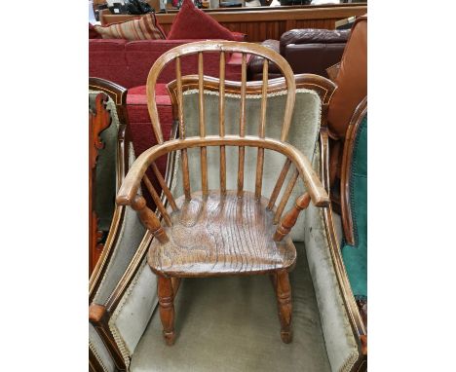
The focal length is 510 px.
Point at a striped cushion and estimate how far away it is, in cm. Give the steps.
Location: (133, 29)
Endpoints: (96, 31), (161, 27)
Span in the image = sqrt((161 - 96)^2 + (31 - 27)^2) = 65 px
Actual span ≈ 38.0 cm
Distance = focal length * actual span / span in the image = 510 * 38.0 / 65 = 298.2 cm
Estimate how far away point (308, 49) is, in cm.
248.0
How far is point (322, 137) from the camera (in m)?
1.760
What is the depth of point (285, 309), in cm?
161.0
